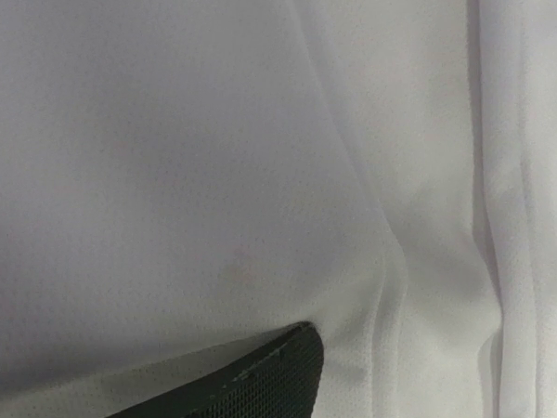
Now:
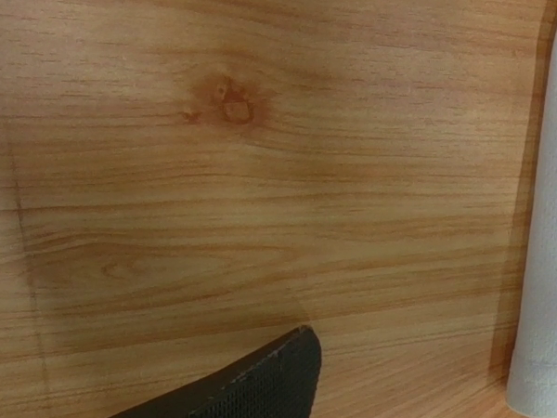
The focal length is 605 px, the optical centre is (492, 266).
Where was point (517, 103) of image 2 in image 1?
out of view
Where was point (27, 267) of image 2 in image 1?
out of view
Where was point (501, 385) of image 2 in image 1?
out of view
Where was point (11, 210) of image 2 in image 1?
out of view
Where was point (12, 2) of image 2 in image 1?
out of view
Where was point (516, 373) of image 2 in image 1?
out of view
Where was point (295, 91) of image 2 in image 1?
out of view
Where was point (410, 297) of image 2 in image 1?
out of view
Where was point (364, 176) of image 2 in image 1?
out of view
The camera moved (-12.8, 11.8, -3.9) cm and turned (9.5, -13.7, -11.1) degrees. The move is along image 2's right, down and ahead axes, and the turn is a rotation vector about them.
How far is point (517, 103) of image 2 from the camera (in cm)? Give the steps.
Same point in image 1: out of view, so can't triangulate
Depth by eye ≈ 15.6 cm
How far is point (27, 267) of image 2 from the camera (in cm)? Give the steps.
Same point in image 1: out of view, so can't triangulate
Depth by eye ≈ 12.2 cm
